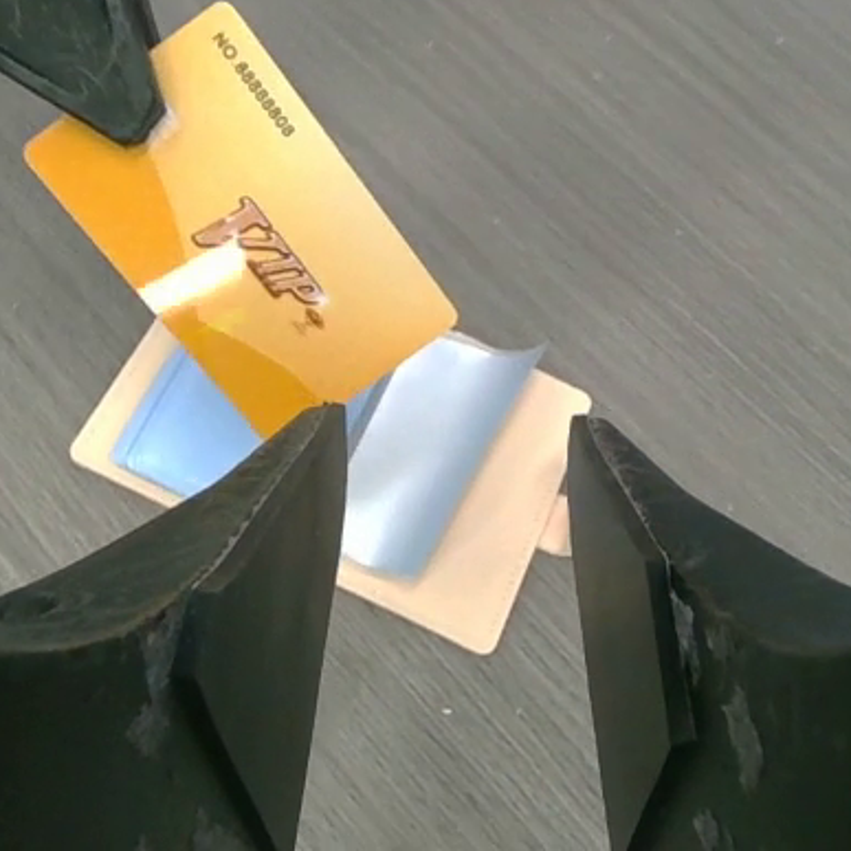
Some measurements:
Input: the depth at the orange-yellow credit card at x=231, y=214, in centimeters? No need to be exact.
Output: approx. 20 cm
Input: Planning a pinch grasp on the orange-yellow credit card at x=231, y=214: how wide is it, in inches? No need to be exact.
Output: approx. 2 in
